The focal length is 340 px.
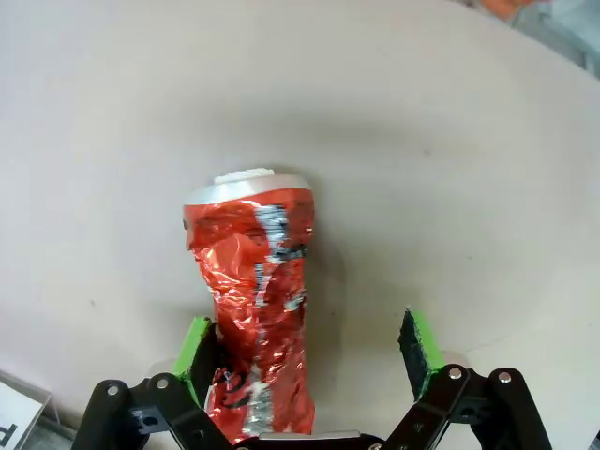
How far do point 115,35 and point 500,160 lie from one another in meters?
0.22

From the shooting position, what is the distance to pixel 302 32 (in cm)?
15.1

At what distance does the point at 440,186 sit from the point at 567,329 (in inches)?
5.94

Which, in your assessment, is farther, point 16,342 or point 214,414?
point 16,342

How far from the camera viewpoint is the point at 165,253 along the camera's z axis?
0.16 metres

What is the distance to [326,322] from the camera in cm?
17.1

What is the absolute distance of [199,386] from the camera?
105mm

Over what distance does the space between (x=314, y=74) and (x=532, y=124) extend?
13.1cm

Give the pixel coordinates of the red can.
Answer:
(259, 280)

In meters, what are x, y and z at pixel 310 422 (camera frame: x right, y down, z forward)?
(0.005, 0.085, 0.135)

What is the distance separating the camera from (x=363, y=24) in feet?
0.50

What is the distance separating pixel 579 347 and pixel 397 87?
0.23 metres

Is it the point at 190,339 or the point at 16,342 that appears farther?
the point at 16,342

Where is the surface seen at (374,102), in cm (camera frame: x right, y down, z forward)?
(3.7, -6.3, 15.7)

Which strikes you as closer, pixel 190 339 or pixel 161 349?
pixel 190 339

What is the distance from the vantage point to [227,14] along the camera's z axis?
148 mm

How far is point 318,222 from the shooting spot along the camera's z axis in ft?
0.54

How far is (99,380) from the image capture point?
171 mm
